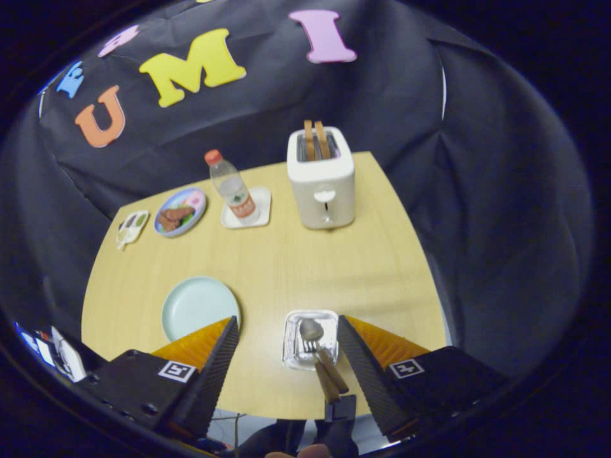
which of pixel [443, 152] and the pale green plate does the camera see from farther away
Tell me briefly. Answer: Pixel [443, 152] is the more distant one.
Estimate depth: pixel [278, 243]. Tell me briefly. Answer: I'd estimate 46.2 centimeters.
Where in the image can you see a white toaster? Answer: [321, 184]
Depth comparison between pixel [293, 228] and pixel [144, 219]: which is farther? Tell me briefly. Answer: Looks like pixel [144, 219].
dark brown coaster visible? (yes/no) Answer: No
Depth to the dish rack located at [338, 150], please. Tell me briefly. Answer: I can't find the dish rack in this picture.
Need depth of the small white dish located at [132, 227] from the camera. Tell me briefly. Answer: Maybe 56.6 centimeters.
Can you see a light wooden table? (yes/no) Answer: Yes
